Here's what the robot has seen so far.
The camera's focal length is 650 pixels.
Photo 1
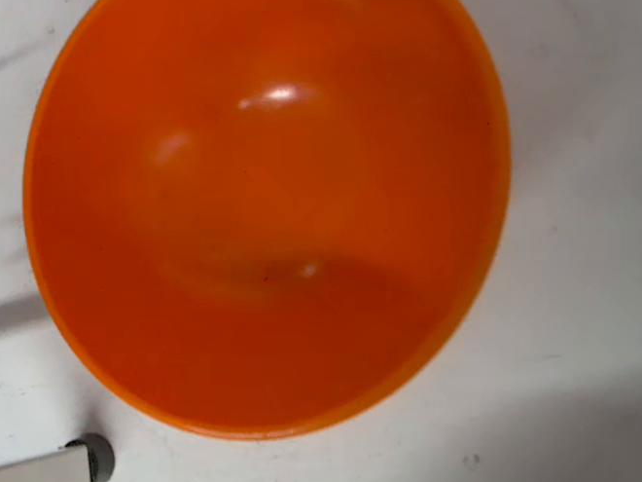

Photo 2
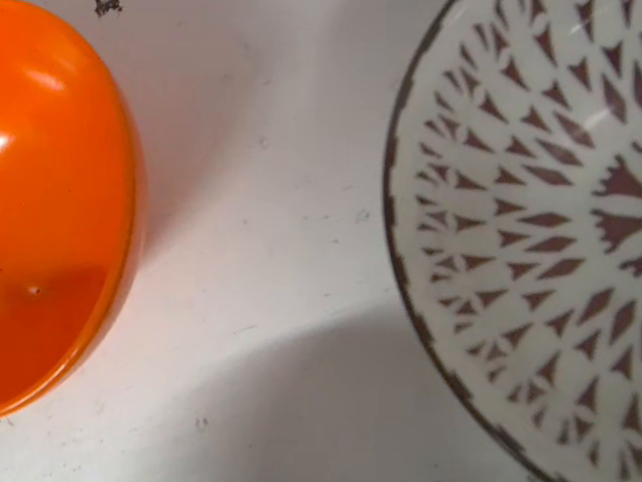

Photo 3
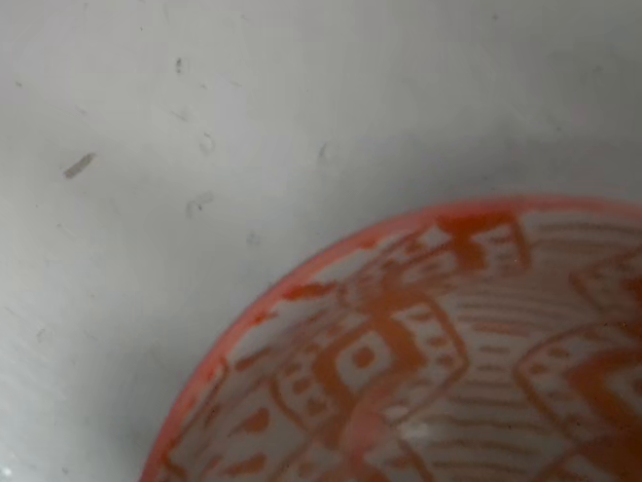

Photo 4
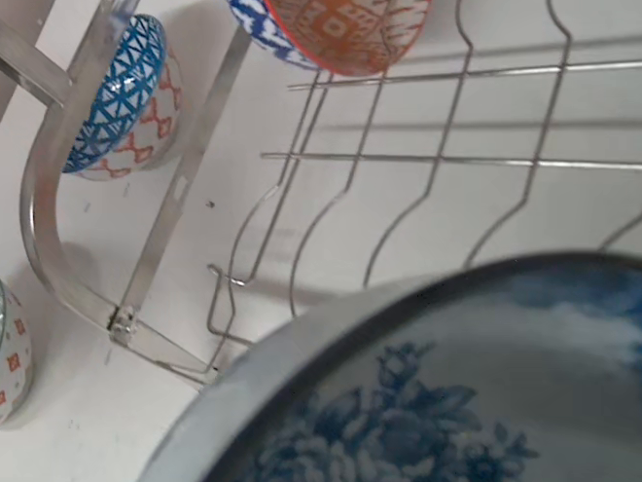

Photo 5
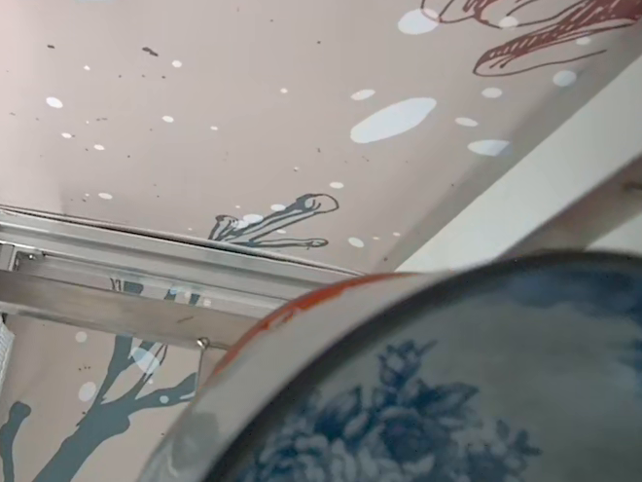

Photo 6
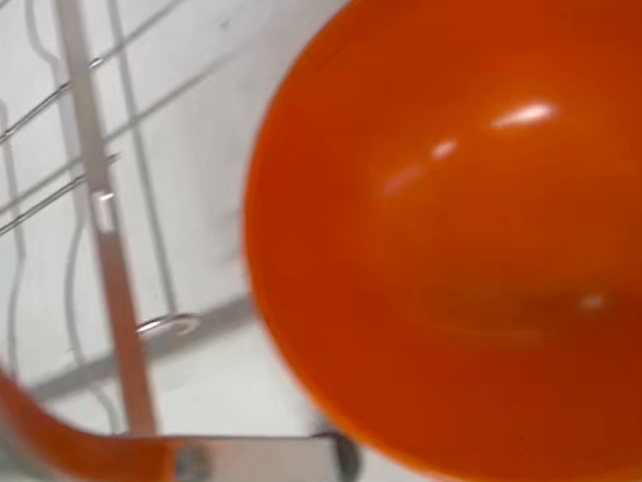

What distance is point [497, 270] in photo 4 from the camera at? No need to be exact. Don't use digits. nine centimetres
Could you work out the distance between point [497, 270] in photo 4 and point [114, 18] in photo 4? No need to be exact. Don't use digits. twenty-two centimetres
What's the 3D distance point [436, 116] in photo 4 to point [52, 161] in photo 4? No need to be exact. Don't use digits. nineteen centimetres
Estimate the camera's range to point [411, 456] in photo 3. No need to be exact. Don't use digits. fifteen centimetres
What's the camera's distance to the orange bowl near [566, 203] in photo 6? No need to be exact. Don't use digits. nineteen centimetres
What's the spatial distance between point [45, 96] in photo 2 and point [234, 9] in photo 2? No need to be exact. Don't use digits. seven centimetres
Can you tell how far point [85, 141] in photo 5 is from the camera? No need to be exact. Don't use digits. fifty centimetres
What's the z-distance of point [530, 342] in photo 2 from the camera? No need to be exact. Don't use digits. sixteen centimetres
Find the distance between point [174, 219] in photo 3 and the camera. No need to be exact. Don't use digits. fifteen centimetres
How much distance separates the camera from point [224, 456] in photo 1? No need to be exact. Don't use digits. twenty centimetres
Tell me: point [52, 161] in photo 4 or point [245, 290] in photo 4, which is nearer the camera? point [52, 161] in photo 4
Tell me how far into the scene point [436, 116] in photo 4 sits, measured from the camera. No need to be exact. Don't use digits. thirty-five centimetres
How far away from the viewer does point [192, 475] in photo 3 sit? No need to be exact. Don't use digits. ten centimetres
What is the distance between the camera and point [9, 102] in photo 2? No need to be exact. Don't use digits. nineteen centimetres
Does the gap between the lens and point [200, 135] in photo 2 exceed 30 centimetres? no
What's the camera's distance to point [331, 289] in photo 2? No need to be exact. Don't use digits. twenty centimetres
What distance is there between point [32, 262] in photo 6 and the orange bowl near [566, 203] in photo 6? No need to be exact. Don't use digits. twenty-two centimetres
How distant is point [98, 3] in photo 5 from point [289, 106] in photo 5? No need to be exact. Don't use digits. fourteen centimetres
